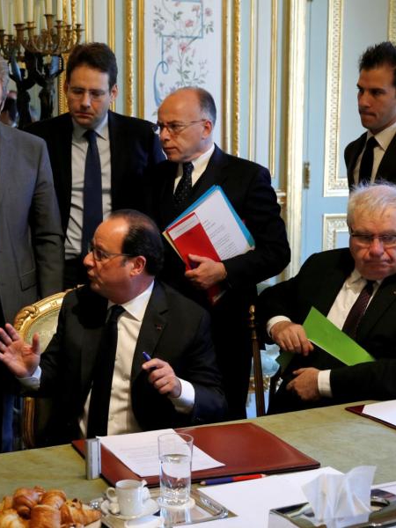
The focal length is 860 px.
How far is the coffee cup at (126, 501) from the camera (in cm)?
161.1
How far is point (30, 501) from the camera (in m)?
1.59
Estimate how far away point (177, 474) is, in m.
1.68
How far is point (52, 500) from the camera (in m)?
1.58
